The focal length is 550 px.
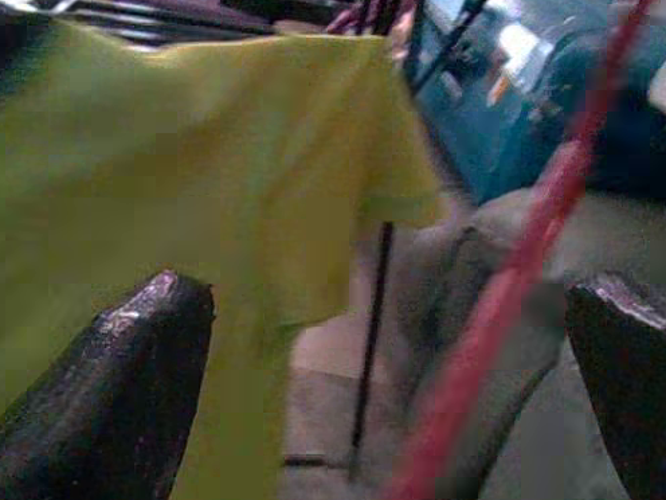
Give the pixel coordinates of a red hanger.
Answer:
[510,289]

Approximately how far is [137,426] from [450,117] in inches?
35.59

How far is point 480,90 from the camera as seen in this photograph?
0.819m

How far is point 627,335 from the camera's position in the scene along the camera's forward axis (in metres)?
0.080

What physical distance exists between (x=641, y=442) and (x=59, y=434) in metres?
0.077

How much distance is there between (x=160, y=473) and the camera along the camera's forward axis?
3.14 inches

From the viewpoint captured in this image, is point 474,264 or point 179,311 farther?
point 474,264

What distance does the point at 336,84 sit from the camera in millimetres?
315

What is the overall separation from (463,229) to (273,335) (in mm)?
449

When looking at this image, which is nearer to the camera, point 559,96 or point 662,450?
point 662,450

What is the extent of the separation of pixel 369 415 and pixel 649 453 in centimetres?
96.6

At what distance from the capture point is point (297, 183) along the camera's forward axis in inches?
12.25

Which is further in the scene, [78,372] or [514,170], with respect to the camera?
[514,170]

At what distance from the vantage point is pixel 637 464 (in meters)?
0.079

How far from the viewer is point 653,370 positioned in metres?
0.075

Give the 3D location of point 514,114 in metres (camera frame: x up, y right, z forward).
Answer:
(0.179, 0.241, 0.718)

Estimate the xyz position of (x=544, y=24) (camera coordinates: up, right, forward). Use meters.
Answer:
(0.292, 0.274, 0.701)

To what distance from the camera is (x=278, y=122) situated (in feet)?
0.987
